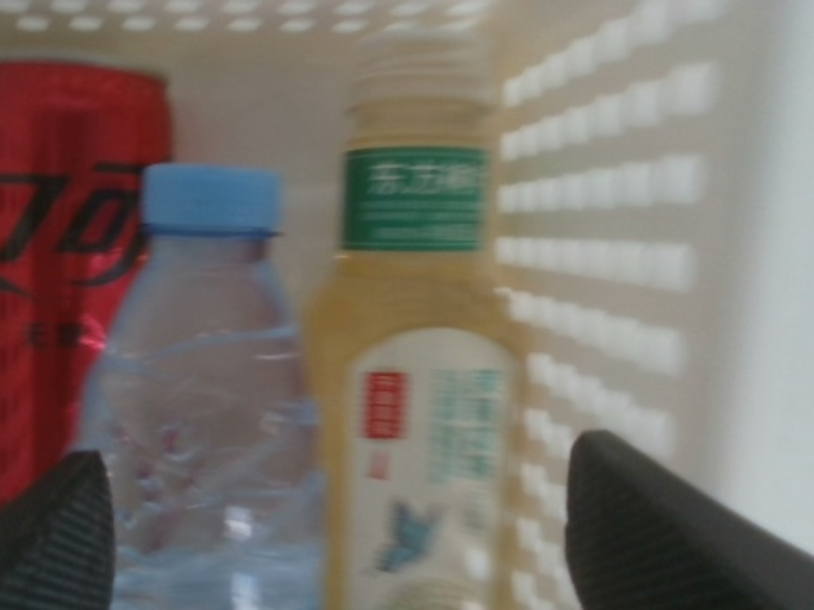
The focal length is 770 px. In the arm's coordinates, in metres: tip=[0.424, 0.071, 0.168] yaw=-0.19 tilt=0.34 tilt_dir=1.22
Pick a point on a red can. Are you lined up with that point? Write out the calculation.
Red can: pixel (60, 238)
Spot straight below the gripper: (324, 419)
Gap right in the picture ≈ -0.069 m
Gap up in the picture ≈ 0.049 m
Picture right, in the arm's axes = (cos(yaw), sin(yaw)) = (cos(-0.19), sin(-0.19)) = (0.982, -0.189)
Picture up, in the arm's axes = (-sin(yaw), cos(yaw)) = (0.189, 0.982)
Move = gap right × picture right + gap up × picture up = -0.069 × (0.982, -0.189) + 0.049 × (0.189, 0.982) = (-0.058, 0.061) m
New position = tip + move = (0.424, 0.071) + (-0.058, 0.061) = (0.366, 0.132) m
Distance to move = √((-0.058)² + 0.061²) = 0.084 m
Lined up (within 0.02 m)? 0.084 ≥ 0.02, so no
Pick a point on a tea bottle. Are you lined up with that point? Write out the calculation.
Tea bottle: pixel (418, 373)
Spot straight below the gripper: (324, 419)
Gap right in the picture ≈ 0.025 m
Gap up in the picture ≈ 0.010 m
Picture right, in the arm's axes = (cos(yaw), sin(yaw)) = (cos(-0.19), sin(-0.19)) = (0.982, -0.189)
Picture up, in the arm's axes = (-sin(yaw), cos(yaw)) = (0.189, 0.982)
Move = gap right × picture right + gap up × picture up = 0.025 × (0.982, -0.189) + 0.010 × (0.189, 0.982) = (0.026, 0.005) m
New position = tip + move = (0.424, 0.071) + (0.026, 0.005) = (0.450, 0.076) m
Distance to move = √(0.026² + 0.005²) = 0.026 m
Lined up (within 0.02 m)? 0.026 ≥ 0.02, so no
